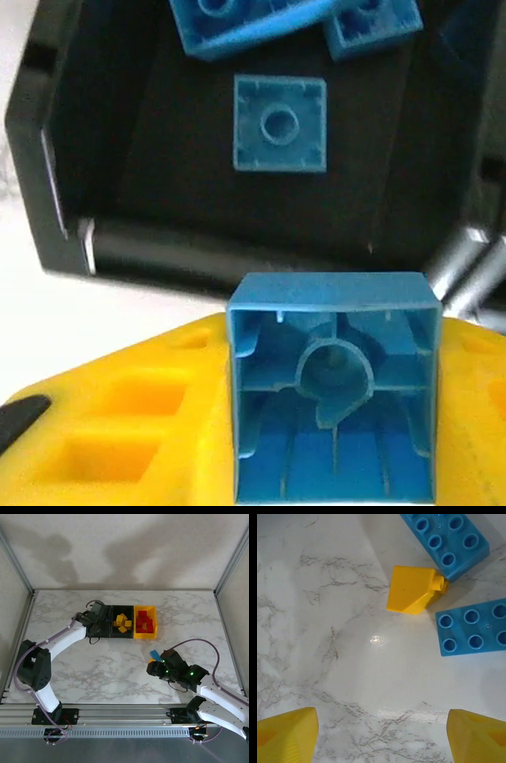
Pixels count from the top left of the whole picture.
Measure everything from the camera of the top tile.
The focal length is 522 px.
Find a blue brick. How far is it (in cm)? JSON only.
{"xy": [332, 393], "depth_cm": 7.9}
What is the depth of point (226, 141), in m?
0.198
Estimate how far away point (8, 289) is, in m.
0.186
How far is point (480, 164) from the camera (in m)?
0.135
